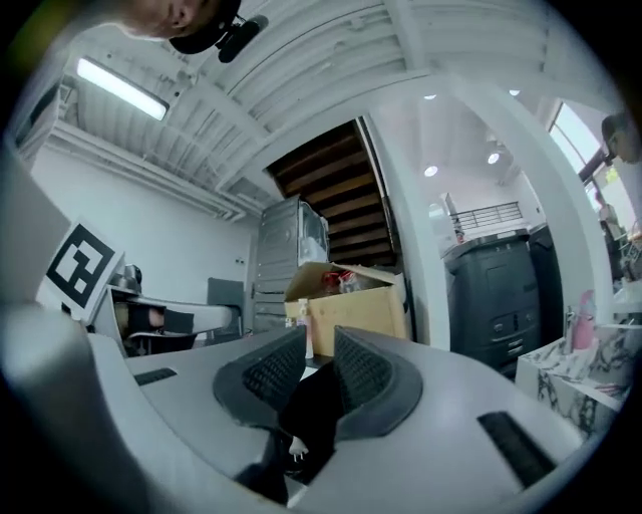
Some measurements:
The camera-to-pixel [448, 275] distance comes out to 3 feet.
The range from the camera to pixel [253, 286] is 9 feet.
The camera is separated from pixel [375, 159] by 6 feet.
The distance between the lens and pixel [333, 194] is 6 feet.
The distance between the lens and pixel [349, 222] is 7 feet.
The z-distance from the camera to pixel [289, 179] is 6 feet.
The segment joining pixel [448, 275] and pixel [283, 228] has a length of 4 feet.
